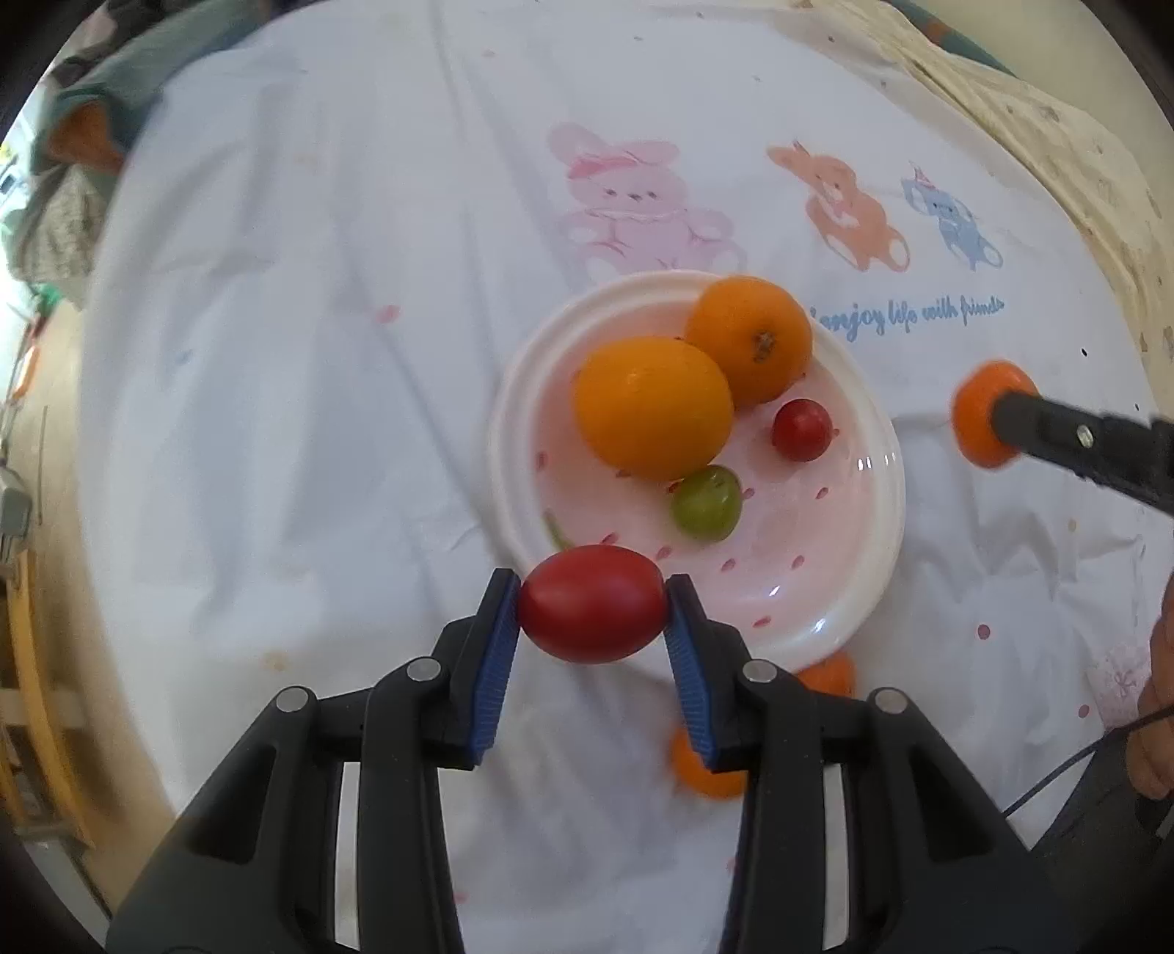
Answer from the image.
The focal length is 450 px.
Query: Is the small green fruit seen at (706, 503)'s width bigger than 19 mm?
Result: yes
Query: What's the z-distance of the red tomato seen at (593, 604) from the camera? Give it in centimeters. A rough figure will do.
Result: Close to 10 cm.
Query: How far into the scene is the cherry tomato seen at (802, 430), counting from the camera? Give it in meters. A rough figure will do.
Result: 0.19 m or so.
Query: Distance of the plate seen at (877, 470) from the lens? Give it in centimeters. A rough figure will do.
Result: Looks like 20 cm.
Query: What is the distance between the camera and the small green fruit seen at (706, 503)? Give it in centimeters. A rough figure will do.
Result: Its depth is about 18 cm.
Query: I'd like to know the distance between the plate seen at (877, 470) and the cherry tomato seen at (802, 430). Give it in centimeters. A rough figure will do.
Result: Estimated: 5 cm.
